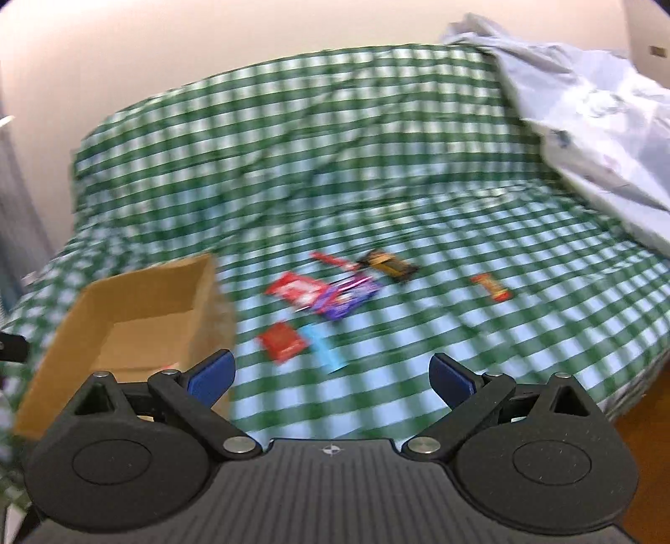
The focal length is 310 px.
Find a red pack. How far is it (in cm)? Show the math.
Location: (283, 345)
Edge pixels: (267, 354), (296, 331)
Apparent size = sqrt((296 - 267)^2 + (354 - 331)^2) = 37 px
True size ≈ 5.7 cm
Depth = focal length * true size / apparent size = 310 * 5.7 / 37 = 47.8 cm
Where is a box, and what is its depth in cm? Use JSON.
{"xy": [138, 318], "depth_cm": 51.4}
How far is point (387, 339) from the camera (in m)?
0.439
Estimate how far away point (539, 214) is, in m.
0.634
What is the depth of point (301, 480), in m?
0.047
